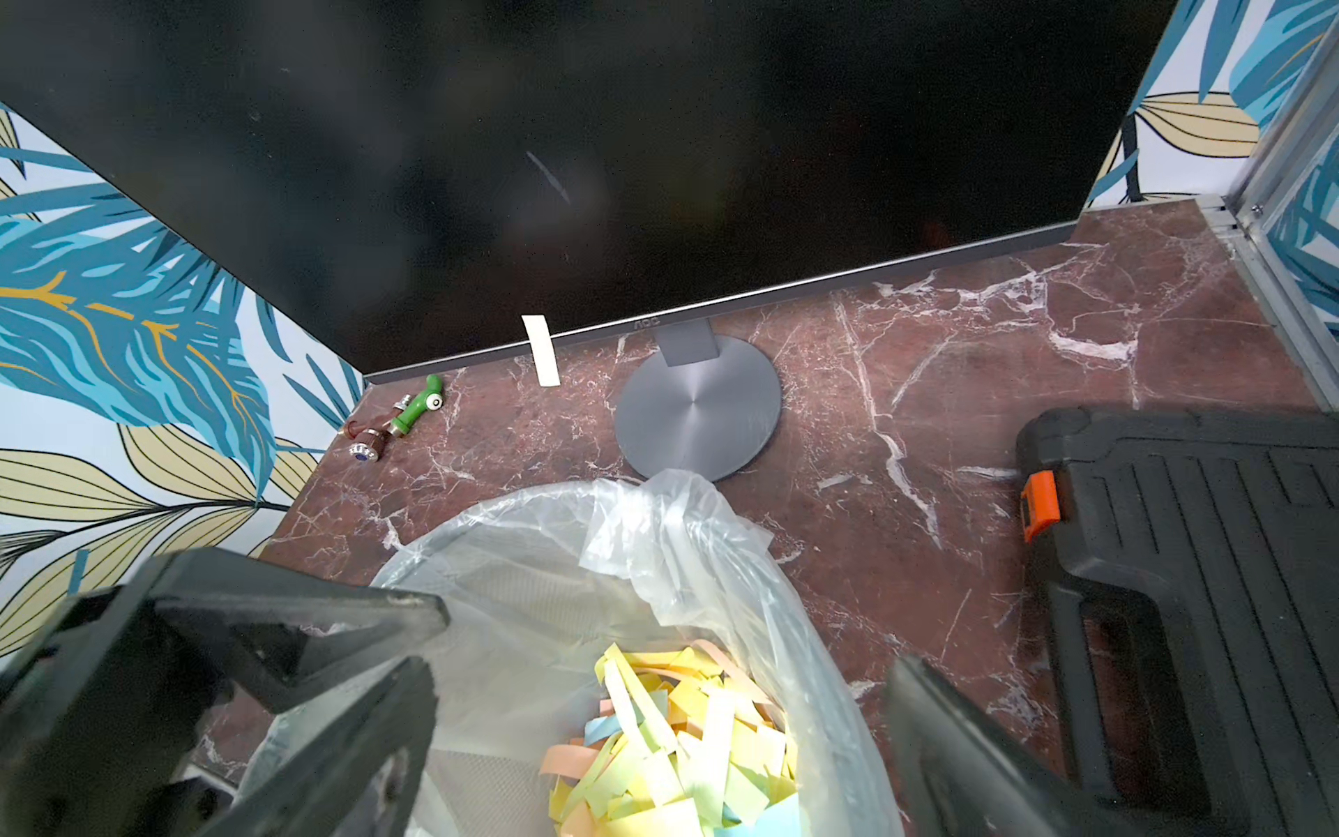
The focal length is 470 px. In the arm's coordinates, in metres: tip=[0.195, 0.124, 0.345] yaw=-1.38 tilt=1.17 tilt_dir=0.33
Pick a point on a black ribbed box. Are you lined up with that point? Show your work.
Black ribbed box: pixel (1194, 542)
Going straight down, the gripper lands at: (794, 779)
Error right in the picture ≈ 0.261 m
Error up in the picture ≈ 0.105 m
Picture right, in the arm's axes = (cos(yaw), sin(yaw)) = (cos(-1.38), sin(-1.38)) = (0.190, -0.982)
Picture up, in the arm's axes = (-sin(yaw), cos(yaw)) = (0.982, 0.190)
Move = error right · picture right + error up · picture up = 0.261 · (0.190, -0.982) + 0.105 · (0.982, 0.190) = (0.153, -0.236) m
New position = tip + move = (0.195, 0.124) + (0.153, -0.236) = (0.348, -0.112) m
Length of the move = √(0.153² + (-0.236)²) = 0.281 m
Lined up (within 0.02 m)? 0.281 ≥ 0.02, so no
